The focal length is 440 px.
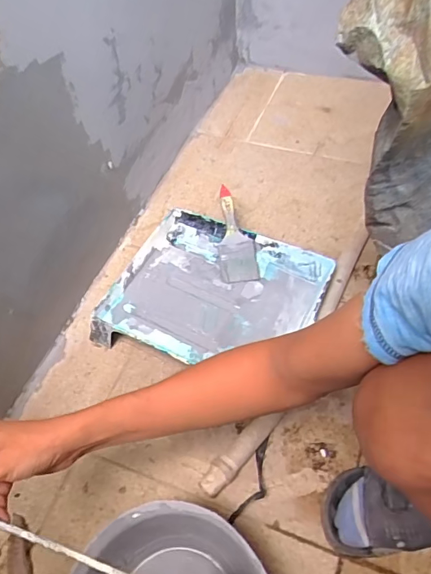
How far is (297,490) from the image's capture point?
2.101 feet

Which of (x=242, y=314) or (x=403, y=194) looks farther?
(x=242, y=314)

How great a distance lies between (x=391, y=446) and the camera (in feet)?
0.922

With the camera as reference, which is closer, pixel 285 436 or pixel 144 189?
pixel 285 436

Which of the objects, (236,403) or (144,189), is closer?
(236,403)

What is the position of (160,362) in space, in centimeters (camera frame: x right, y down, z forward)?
(-9.6, 13.2, 76.7)

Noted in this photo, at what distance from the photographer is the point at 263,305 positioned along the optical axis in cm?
81.2

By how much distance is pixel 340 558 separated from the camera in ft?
1.922

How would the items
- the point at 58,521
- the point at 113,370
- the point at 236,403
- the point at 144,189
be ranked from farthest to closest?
the point at 144,189 > the point at 113,370 > the point at 58,521 > the point at 236,403

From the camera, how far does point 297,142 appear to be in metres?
1.120

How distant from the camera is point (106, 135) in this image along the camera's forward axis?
2.604 feet

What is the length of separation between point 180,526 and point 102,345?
35.3 cm

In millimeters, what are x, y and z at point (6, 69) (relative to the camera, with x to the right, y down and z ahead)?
(-261, -273, 552)

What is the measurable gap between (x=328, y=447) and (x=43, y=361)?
497 mm

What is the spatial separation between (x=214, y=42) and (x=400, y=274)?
1099 mm

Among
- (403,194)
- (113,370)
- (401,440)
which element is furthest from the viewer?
(113,370)

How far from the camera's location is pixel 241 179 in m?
1.039

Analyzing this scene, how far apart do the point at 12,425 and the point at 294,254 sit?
0.576 meters

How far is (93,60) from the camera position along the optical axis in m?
0.721

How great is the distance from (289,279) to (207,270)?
0.158 m

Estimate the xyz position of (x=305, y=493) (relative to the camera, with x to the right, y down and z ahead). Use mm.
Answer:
(130, 298, 638)

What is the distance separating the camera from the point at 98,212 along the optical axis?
85.9 centimetres

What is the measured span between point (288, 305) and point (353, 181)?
0.393 m
